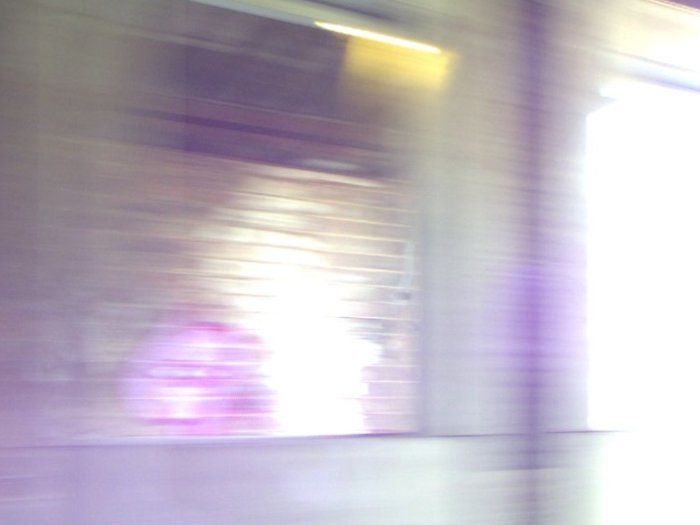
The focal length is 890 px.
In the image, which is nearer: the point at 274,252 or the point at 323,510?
the point at 323,510

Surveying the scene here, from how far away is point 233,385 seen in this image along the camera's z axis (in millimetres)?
11001

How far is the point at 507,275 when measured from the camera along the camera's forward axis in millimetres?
5333

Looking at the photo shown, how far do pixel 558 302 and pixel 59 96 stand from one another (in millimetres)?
3000

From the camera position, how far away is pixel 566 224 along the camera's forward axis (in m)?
5.45

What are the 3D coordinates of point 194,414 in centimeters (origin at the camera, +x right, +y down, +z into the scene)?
(-183, 175, 1081)

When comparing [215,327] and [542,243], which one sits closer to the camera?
[542,243]

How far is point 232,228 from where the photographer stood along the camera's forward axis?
11193 millimetres

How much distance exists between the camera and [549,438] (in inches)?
216

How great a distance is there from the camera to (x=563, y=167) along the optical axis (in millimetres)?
5602

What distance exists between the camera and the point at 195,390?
10799mm

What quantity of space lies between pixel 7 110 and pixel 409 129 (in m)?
2.09

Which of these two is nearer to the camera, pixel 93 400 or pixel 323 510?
pixel 93 400

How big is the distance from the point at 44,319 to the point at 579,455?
3.12 metres

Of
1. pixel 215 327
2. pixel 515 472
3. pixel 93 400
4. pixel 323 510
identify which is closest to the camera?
pixel 93 400

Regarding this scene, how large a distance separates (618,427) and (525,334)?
89 centimetres

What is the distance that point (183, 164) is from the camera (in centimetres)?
1093

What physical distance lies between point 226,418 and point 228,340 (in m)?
0.91

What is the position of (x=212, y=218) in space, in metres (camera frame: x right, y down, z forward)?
(-1.62, -0.49, 11.13)

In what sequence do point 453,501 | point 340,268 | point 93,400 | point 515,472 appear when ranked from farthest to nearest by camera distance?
point 340,268
point 515,472
point 453,501
point 93,400

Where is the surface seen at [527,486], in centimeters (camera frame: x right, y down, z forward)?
(108, 130, 528)

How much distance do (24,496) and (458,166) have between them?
277 centimetres

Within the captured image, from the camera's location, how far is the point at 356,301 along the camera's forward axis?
465 inches
